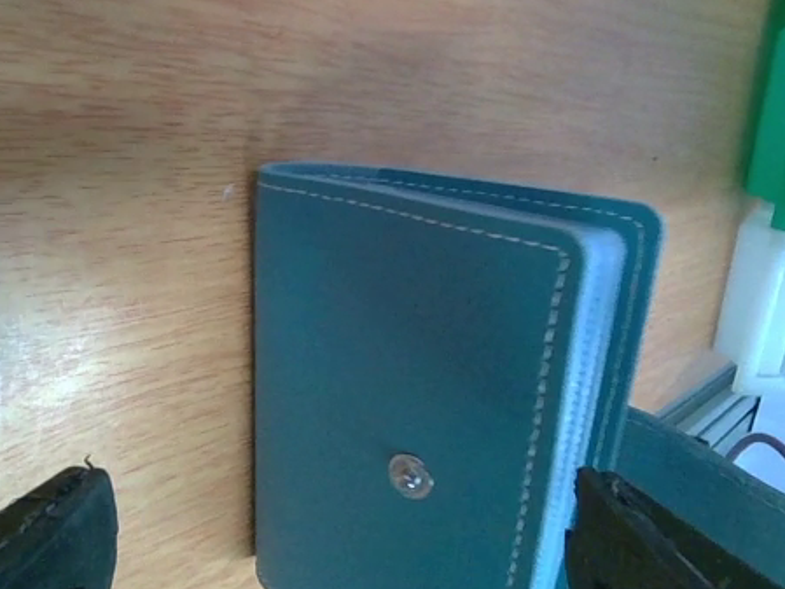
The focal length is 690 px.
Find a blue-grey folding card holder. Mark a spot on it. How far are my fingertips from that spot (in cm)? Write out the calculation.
Where the fingertips would meet: pixel (340, 506), depth ≈ 9.5 cm
Blue-grey folding card holder: pixel (451, 322), depth ≈ 11.7 cm
Forward = object depth - fingertip depth = 11.7 - 9.5 = 2.2 cm
Right of the fingertips ≈ 1.9 cm
Down from the fingertips ≈ -2.4 cm
Distance = sqrt(forward^2 + right^2 + down^2) = sqrt(2.2^2 + 1.9^2 + (-2.4)^2) = 3.8 cm
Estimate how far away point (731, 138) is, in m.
0.386
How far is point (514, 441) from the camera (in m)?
0.113
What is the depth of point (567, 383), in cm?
10.6
